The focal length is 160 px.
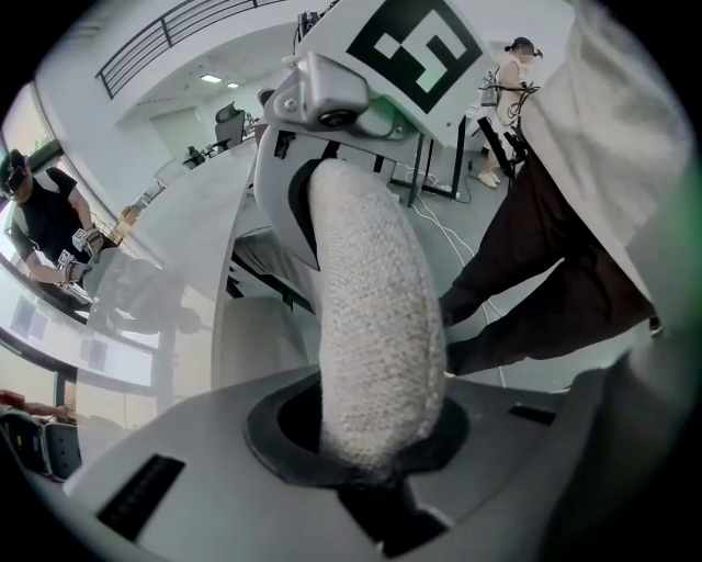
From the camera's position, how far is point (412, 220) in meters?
1.20

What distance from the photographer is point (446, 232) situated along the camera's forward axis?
43.69 inches

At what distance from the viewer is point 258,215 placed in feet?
4.90
